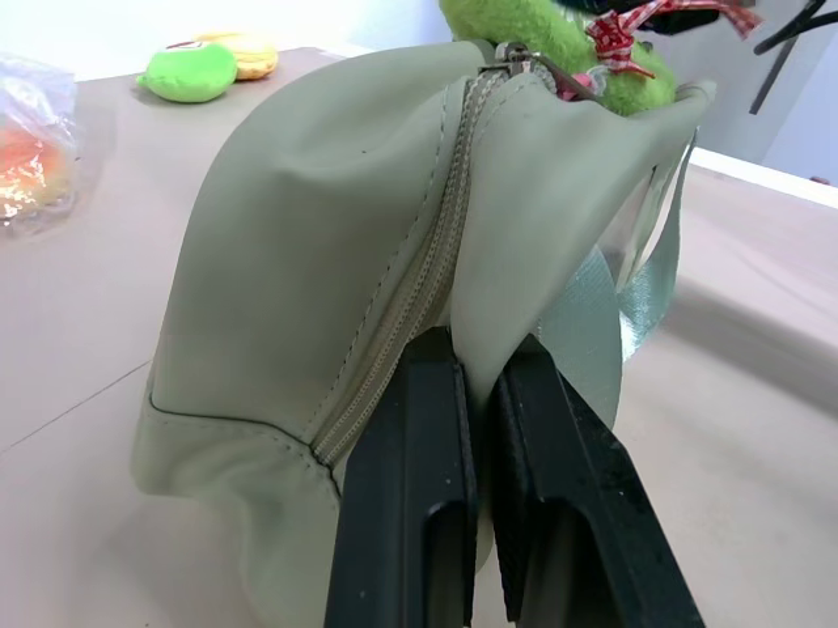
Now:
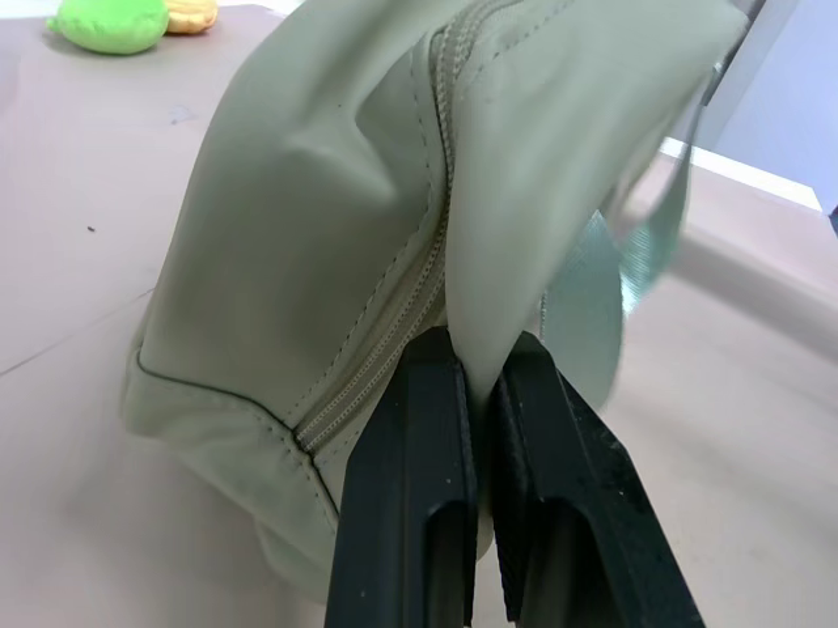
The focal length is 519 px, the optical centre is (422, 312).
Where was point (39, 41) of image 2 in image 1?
[130, 95]
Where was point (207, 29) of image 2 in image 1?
[268, 74]
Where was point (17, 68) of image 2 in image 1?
[114, 122]
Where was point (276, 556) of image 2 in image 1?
hidden
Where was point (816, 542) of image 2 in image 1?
out of view
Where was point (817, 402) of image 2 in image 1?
out of view
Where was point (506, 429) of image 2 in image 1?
on the gripper
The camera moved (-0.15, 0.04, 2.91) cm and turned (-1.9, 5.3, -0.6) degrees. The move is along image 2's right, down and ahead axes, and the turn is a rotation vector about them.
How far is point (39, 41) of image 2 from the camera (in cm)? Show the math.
In image 1: (130, 95)
Lens distortion: small
Without the rotation = (130, 95) rotated by (1.9, -5.3, 0.6) degrees = (61, 57)
Shift in x = 61 - 39 = 22 px
Pixels from centre = 61 - 422 = -361 px
Depth = (focal length * move right - pixels from centre * move ahead) / shift = (519 * (-0.15) - (-361) * 2.91) / 22 = (-77.85 - (-1050.51)) / 22 = 972.66 / 22 = 44.2 cm
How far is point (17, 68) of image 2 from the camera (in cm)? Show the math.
In image 1: (114, 122)
Lens distortion: too large to triangulate
Depth ~ 39.5 cm
